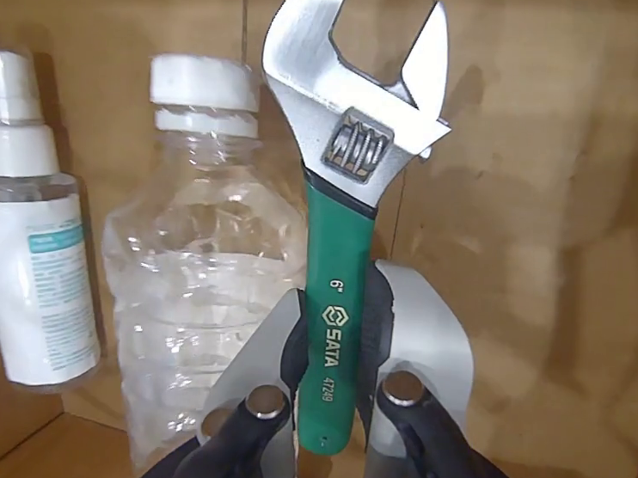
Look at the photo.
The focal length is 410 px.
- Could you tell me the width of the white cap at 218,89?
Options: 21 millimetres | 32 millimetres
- 21 millimetres
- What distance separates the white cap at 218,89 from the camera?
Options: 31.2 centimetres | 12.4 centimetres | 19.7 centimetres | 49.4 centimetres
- 12.4 centimetres
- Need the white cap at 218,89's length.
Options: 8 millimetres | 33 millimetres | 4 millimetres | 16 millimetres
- 33 millimetres
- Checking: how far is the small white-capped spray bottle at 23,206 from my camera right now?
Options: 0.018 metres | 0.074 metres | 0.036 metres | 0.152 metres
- 0.152 metres
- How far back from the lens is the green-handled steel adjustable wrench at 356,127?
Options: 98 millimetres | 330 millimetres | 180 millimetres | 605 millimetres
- 98 millimetres
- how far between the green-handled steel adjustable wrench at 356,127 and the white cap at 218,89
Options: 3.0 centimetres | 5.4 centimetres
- 5.4 centimetres
